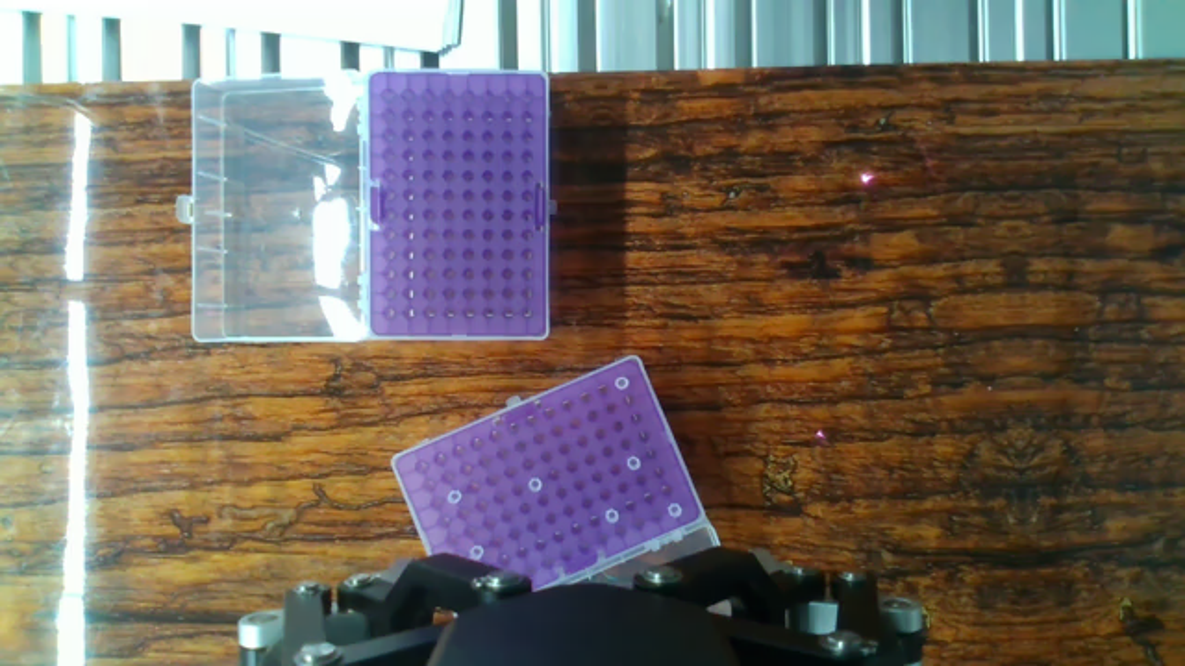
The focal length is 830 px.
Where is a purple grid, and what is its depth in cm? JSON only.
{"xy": [578, 444], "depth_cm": 38.1}
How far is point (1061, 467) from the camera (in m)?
0.428
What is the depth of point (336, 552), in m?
0.423
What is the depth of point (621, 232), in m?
0.425
